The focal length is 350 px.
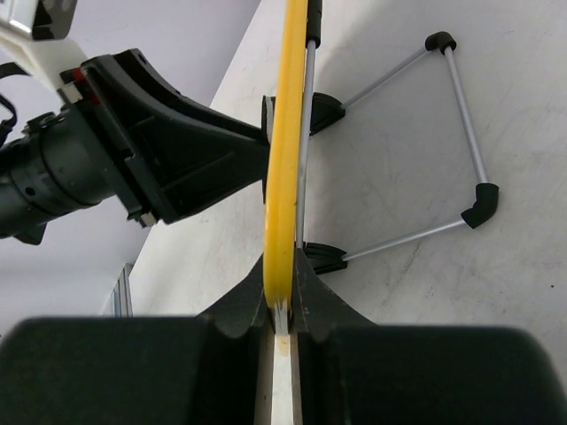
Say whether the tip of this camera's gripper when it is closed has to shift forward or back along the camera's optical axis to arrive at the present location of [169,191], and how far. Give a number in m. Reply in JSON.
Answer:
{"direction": "forward", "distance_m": 0.059}

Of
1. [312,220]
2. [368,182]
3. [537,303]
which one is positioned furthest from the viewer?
[312,220]

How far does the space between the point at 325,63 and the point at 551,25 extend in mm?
227

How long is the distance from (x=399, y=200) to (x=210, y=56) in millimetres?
624

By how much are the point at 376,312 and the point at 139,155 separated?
173 millimetres

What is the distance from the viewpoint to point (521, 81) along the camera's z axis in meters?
0.197

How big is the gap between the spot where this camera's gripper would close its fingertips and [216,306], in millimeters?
67

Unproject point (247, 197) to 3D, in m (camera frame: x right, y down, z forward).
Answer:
(-0.046, -0.024, 0.428)

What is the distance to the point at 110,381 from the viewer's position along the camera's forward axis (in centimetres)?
2.9

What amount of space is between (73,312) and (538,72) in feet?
3.039

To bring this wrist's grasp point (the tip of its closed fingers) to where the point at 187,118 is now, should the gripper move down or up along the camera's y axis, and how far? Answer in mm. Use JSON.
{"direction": "up", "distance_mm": 77}

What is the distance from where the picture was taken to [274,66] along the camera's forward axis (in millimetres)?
503

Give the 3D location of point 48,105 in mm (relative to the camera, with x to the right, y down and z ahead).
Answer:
(-434, -205, 628)

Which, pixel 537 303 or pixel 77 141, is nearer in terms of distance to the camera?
pixel 537 303

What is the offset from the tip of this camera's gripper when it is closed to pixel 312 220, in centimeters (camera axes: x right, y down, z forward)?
(2.6, -1.5, 16.0)

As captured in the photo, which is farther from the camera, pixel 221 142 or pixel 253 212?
pixel 253 212

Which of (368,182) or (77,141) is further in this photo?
(368,182)

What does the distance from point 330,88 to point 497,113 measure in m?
0.189

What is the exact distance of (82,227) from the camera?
2.403ft

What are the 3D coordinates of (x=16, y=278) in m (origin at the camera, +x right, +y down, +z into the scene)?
(-0.559, 0.128, 0.714)

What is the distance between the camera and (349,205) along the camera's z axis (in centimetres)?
27.7

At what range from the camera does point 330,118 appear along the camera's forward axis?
32.9 cm

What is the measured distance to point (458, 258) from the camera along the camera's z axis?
0.192 meters

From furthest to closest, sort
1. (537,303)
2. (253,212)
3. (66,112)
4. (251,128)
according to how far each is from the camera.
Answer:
1. (253,212)
2. (251,128)
3. (66,112)
4. (537,303)

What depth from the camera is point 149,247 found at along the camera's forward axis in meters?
0.716

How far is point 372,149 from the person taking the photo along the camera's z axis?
0.278m

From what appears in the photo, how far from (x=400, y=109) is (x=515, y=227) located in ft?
0.434
